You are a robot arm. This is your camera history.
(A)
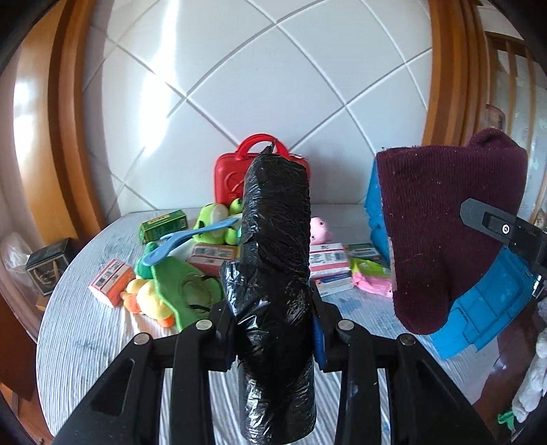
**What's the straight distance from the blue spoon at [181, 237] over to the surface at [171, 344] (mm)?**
429 mm

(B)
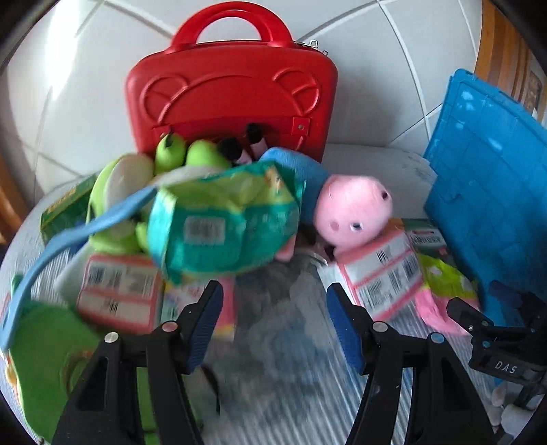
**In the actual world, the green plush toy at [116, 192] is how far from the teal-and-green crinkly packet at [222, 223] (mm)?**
131 mm

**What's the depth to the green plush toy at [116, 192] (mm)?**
173 mm

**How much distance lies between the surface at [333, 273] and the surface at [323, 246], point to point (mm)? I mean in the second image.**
62 mm

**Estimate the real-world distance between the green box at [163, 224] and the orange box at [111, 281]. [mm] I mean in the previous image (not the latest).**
260 mm

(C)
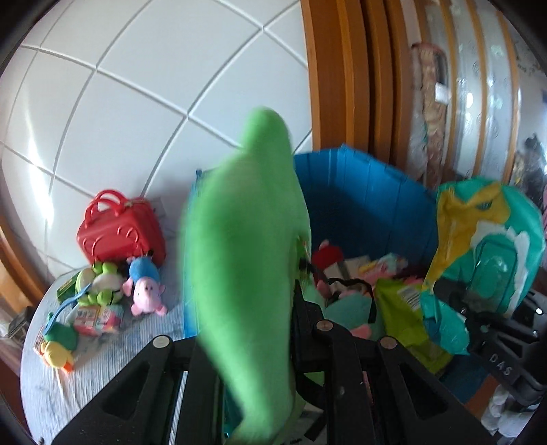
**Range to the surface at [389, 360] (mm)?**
55 mm

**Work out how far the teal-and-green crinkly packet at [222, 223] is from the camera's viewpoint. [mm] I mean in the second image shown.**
157 mm

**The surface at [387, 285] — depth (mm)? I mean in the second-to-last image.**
177 mm

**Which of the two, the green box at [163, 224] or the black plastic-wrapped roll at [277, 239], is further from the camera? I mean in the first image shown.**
The green box

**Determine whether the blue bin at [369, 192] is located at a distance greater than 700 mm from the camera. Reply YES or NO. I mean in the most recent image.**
NO

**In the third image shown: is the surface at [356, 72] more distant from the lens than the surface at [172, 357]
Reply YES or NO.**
YES

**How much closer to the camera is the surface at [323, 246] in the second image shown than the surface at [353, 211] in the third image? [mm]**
264 mm

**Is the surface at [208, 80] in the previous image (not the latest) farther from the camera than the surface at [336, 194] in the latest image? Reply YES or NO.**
NO

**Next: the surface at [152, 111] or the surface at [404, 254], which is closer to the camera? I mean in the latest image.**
The surface at [404, 254]

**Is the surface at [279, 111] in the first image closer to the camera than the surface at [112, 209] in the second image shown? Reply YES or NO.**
NO

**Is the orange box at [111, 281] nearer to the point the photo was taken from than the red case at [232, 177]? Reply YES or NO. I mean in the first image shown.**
YES

